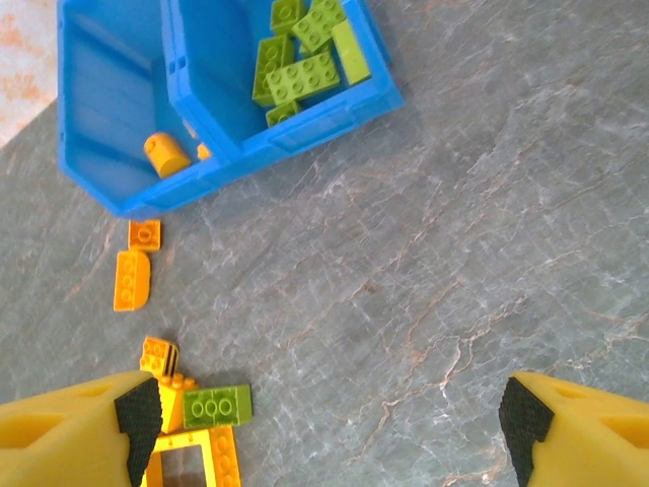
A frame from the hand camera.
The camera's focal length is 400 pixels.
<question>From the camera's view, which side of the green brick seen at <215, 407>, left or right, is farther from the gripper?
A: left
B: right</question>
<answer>A</answer>
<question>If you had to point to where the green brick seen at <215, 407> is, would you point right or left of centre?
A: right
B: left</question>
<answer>B</answer>
